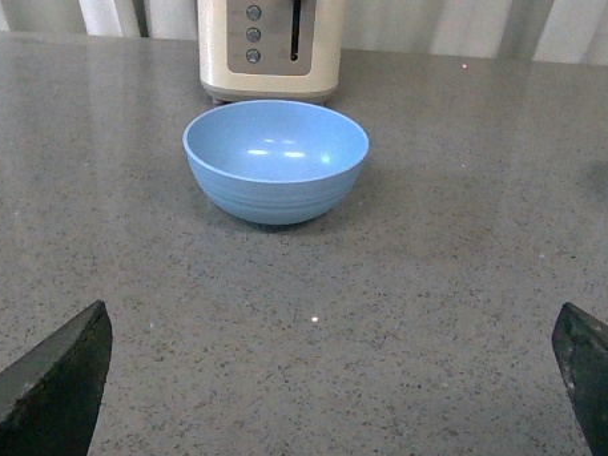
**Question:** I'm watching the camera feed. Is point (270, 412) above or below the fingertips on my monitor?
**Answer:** below

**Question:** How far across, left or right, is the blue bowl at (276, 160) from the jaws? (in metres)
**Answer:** left: 0.010

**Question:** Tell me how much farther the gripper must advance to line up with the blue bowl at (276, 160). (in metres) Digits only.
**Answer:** 0.332

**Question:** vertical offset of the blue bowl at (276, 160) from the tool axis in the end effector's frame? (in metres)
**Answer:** down: 0.118

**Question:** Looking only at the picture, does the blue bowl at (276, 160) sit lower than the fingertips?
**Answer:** no

